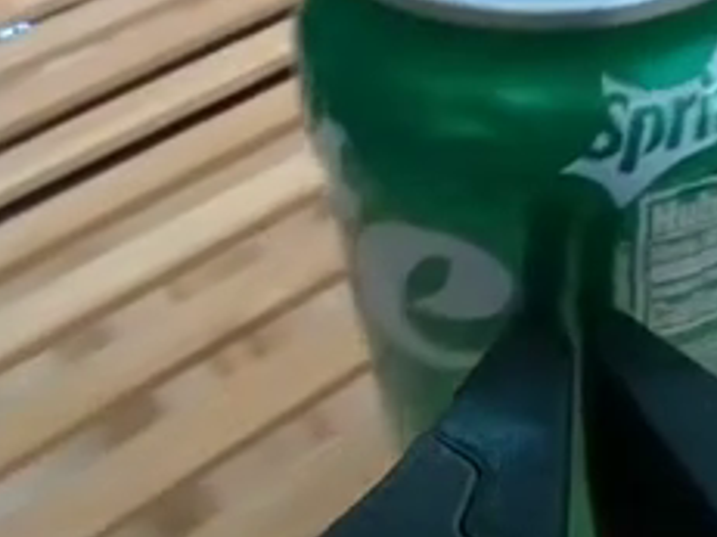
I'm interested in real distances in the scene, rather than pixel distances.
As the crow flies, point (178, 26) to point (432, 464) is 266 mm.
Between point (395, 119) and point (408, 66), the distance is 7 mm.
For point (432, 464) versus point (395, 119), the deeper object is point (395, 119).
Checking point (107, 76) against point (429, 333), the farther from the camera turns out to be point (107, 76).
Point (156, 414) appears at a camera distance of 227 mm.
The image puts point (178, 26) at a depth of 316 mm.
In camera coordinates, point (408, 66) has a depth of 115 mm.
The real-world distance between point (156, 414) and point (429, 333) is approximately 105 mm.
